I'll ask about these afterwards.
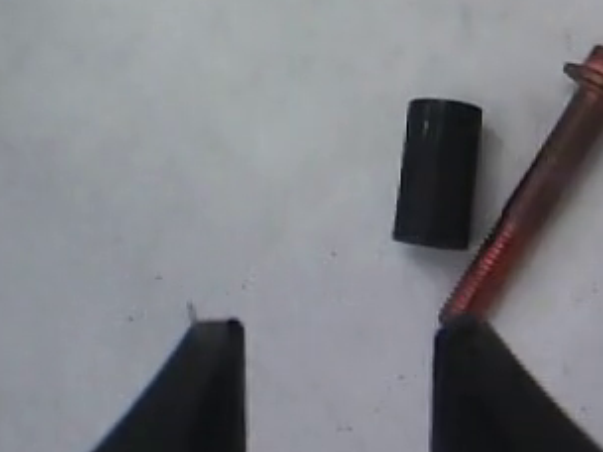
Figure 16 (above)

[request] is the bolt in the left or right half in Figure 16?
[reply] right
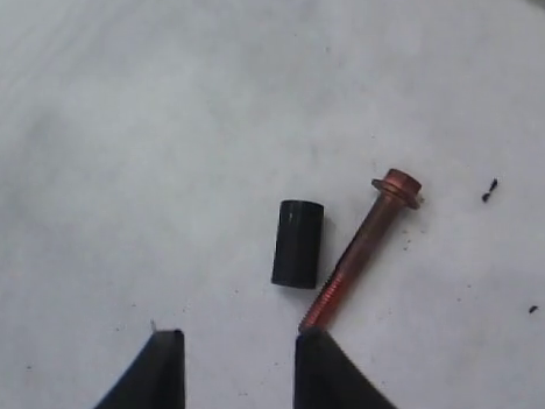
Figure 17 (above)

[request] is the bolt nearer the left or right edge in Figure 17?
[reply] right
